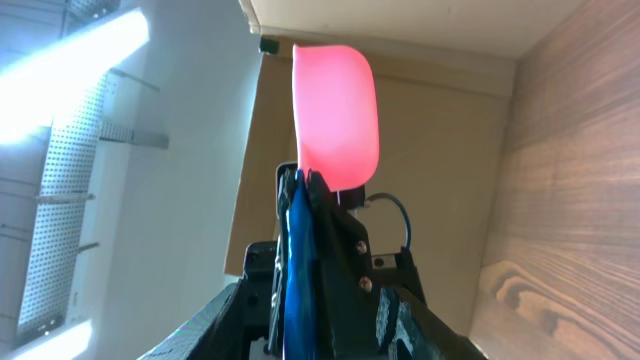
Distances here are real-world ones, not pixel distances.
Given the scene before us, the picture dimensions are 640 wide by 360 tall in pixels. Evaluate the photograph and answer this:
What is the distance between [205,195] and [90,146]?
72.5cm

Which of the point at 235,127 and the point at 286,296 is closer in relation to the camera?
the point at 286,296

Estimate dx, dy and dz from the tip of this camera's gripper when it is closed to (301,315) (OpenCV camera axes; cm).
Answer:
(-0.5, 1.5, 2.4)

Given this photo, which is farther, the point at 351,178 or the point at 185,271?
the point at 185,271

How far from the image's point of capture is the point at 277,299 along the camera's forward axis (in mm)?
137

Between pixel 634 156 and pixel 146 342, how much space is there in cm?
274.8

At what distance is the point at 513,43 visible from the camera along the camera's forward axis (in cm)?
83.2

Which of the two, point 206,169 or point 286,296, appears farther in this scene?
point 206,169

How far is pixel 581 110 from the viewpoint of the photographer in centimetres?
59.7

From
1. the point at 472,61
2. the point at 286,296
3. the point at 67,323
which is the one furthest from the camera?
the point at 67,323

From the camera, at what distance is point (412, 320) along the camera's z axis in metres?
0.071

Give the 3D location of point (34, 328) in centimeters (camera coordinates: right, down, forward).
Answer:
(-147.5, 77.9, 168.3)

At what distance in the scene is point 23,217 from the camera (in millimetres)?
1556

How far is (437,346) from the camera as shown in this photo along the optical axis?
6.0cm

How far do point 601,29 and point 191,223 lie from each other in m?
2.241

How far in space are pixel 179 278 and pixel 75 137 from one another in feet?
3.665

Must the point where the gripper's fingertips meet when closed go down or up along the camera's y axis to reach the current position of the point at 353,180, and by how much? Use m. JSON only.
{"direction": "up", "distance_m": 0.034}

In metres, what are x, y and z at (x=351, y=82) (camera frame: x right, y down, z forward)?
(0.015, -0.041, 0.136)

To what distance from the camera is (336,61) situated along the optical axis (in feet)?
0.455

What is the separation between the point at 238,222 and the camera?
3.324ft

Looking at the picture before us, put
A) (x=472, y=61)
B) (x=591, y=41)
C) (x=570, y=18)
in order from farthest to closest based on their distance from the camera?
(x=472, y=61) → (x=570, y=18) → (x=591, y=41)

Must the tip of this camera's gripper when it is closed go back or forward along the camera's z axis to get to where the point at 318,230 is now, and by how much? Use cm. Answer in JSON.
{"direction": "forward", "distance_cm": 3.1}

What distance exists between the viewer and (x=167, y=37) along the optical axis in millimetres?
2248

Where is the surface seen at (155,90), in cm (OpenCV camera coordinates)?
(-113.0, -62.6, 226.4)

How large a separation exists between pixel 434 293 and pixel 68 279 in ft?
6.691

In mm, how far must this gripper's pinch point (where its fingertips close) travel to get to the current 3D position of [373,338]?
55

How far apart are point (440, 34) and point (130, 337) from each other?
2.674 meters
